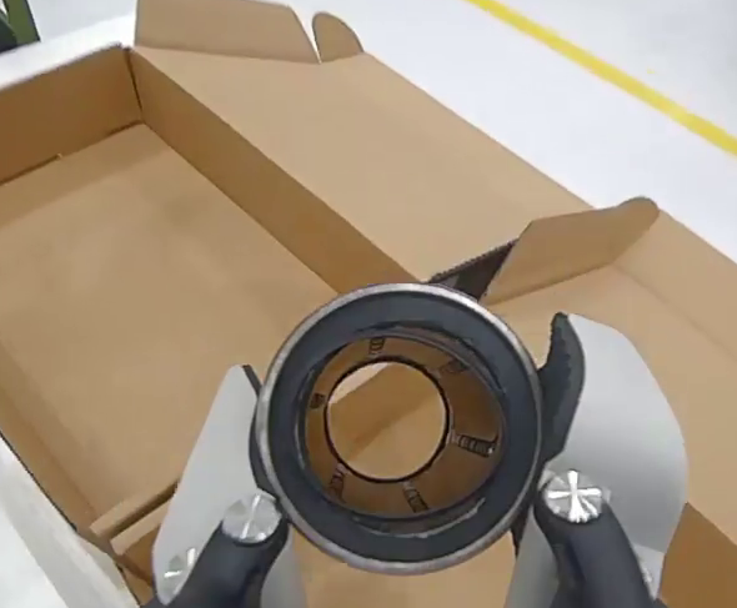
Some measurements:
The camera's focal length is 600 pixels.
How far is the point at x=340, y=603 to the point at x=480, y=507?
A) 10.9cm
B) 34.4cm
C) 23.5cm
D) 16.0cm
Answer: C) 23.5cm
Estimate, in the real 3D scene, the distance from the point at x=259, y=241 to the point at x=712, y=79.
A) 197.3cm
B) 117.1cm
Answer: A) 197.3cm
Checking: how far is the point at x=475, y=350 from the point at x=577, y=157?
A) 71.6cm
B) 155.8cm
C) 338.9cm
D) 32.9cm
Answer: B) 155.8cm
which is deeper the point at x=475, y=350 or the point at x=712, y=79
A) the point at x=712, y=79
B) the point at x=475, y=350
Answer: A) the point at x=712, y=79
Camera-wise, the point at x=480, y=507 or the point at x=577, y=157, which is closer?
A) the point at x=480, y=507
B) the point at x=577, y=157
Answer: A) the point at x=480, y=507
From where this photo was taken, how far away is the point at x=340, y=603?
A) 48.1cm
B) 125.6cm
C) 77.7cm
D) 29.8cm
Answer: D) 29.8cm
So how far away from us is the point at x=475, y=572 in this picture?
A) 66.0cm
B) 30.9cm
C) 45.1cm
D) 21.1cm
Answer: B) 30.9cm
